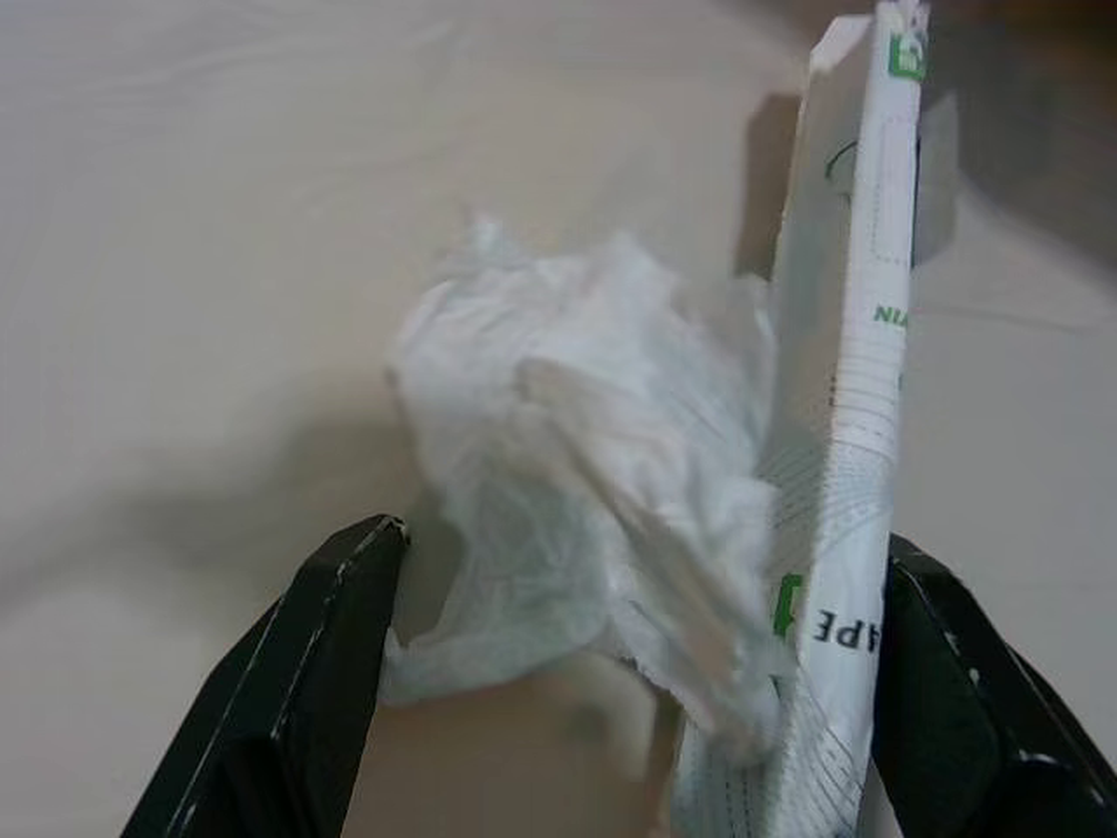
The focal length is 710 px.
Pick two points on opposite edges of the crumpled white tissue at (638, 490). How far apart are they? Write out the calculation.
True span ~ 4.9 cm
Edges: (428, 485), (774, 494)
Apparent span = sqrt((774 - 428)**2 + (494 - 485)**2) = 346 px
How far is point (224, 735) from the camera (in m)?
0.066
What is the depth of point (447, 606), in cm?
9.9
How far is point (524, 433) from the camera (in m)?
0.095
